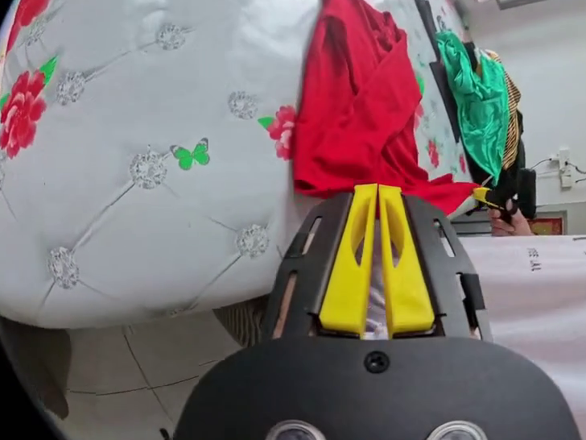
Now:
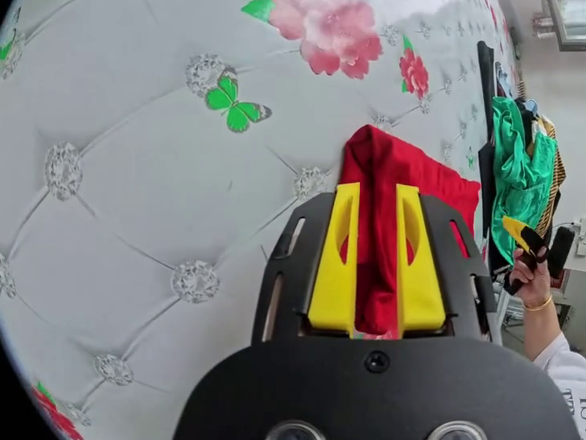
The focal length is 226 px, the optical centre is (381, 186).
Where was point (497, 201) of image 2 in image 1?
[460, 113]
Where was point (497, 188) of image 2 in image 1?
[457, 102]
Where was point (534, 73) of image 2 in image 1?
[484, 37]
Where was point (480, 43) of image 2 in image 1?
out of view
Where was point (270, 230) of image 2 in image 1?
[291, 13]
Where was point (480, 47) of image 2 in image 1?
out of view
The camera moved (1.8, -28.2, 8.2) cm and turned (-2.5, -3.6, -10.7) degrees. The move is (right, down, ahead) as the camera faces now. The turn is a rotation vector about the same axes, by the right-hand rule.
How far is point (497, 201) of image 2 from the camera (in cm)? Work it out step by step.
Same point in image 1: (460, 113)
Lens distortion: too large to triangulate
Depth by eye: about 66.1 cm
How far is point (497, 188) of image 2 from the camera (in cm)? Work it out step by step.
Same point in image 1: (457, 102)
Lens distortion: too large to triangulate
Depth by eye: about 63.7 cm
